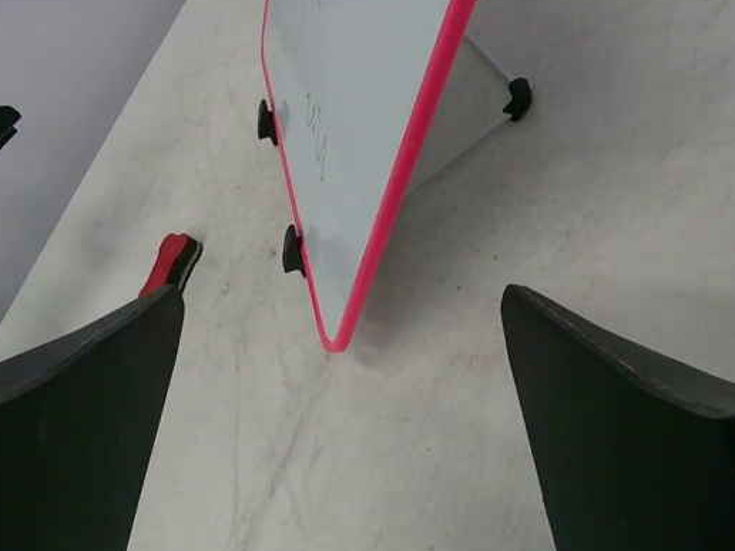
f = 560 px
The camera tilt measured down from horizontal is 44 deg.
